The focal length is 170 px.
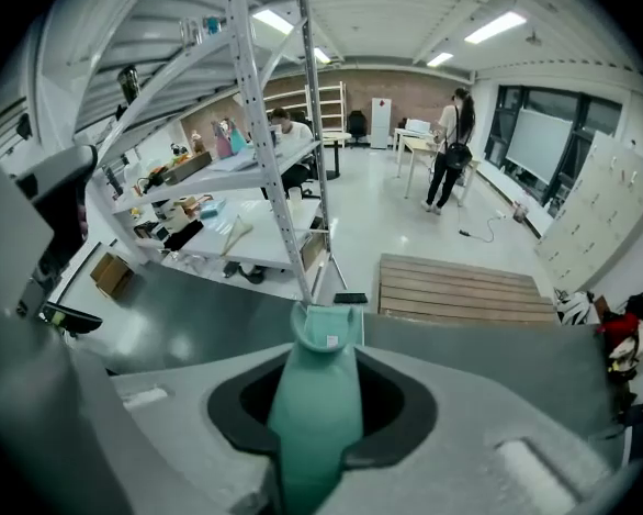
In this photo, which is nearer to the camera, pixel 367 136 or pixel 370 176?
pixel 370 176

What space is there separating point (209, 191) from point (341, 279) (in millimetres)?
1134

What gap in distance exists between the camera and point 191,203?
49.71 inches

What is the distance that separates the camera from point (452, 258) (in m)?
1.44

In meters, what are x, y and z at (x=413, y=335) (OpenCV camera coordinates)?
(0.486, 0.413, 0.761)

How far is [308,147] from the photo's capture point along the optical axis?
71.7 cm

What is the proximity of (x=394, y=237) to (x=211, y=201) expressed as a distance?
1836mm

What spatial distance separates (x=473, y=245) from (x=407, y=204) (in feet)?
3.38

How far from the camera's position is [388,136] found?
13.691 feet

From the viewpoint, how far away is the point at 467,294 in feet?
3.24

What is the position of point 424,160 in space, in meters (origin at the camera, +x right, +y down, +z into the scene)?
(2.692, -2.574, 3.616)

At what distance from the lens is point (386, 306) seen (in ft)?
3.30

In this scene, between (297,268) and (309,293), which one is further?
(309,293)

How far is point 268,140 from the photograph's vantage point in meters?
0.38

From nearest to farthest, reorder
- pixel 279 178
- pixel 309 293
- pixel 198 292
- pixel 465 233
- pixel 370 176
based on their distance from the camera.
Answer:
pixel 279 178
pixel 309 293
pixel 198 292
pixel 465 233
pixel 370 176

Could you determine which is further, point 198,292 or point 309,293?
point 198,292

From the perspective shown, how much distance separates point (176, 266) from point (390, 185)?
3.22 meters

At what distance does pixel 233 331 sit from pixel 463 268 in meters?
1.86

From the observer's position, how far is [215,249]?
88.9 cm

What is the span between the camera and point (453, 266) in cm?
124.9

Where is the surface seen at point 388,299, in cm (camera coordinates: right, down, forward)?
(45.3, 28.0, 104.5)

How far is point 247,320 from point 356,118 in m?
5.54

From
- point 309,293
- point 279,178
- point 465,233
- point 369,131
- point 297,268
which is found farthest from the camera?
point 369,131
